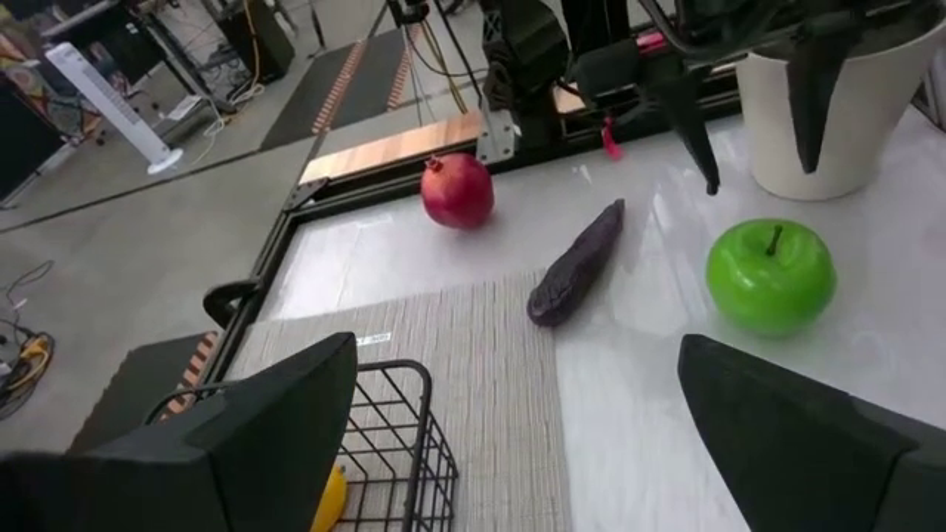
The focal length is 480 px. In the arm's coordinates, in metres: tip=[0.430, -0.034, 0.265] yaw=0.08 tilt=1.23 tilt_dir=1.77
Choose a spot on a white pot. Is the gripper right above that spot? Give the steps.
White pot: pixel (868, 130)
Where the gripper would land: below the image
Gap right in the image ~ 0.247 m
Gap up in the image ~ 0.266 m
Image right, in the arm's axes = (cos(yaw), sin(yaw)) = (cos(0.08), sin(0.08)) = (0.997, 0.080)
Image up, in the arm's axes = (-sin(yaw), cos(yaw)) = (-0.080, 0.997)
Move = gap right * image right + gap up * image up = 0.247 * (0.997, 0.080) + 0.266 * (-0.080, 0.997) = (0.225, 0.285) m
New position = tip + move = (0.430, -0.034) + (0.225, 0.285) = (0.655, 0.251) m
Length of the move = sqrt(0.225**2 + 0.285**2) = 0.363 m
Lined up (within 0.02 m)? 0.363 >= 0.02, so no
